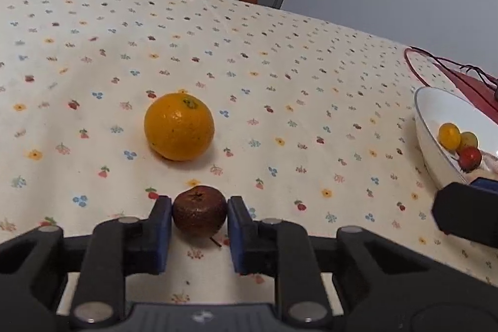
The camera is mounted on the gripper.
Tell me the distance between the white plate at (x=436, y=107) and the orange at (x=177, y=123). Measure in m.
0.293 m
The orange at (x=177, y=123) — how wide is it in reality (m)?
0.039 m
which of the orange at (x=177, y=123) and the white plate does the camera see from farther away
the white plate
